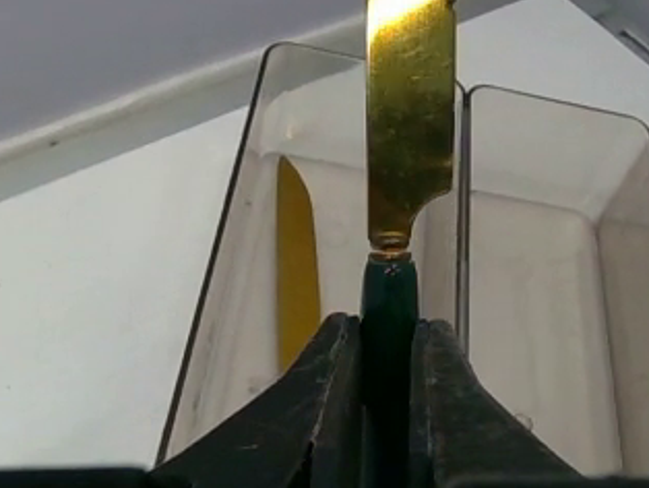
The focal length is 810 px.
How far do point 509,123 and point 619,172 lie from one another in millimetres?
55

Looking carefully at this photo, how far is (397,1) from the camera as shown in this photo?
14.1 cm

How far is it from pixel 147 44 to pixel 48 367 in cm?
16.2

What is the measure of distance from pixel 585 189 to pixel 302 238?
0.430 feet

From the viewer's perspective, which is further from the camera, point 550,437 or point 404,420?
point 550,437

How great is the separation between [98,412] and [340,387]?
0.191 m

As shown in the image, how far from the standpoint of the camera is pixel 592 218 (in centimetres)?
36.5

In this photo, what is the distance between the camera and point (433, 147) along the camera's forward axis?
0.465 ft

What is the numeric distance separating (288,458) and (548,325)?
259mm

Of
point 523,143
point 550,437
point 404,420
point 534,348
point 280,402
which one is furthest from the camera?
point 523,143

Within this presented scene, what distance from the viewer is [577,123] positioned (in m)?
0.325

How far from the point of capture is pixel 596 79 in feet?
1.435

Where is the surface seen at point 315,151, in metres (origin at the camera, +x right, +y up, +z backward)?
(-0.003, 0.041, -0.362)

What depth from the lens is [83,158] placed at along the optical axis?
35.9 cm

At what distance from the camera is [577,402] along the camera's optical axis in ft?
0.997

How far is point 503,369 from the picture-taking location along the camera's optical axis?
1.014 feet

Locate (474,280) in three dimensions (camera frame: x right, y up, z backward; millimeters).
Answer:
(63, -15, -333)

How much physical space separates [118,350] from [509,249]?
0.544 ft

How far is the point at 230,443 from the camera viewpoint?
0.090 meters

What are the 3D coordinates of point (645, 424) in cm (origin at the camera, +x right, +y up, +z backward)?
(11.6, -6.6, -28.1)

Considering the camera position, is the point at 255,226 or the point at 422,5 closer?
the point at 422,5

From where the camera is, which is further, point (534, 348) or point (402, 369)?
point (534, 348)

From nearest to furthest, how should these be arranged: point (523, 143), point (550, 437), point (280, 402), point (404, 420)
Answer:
point (280, 402), point (404, 420), point (550, 437), point (523, 143)
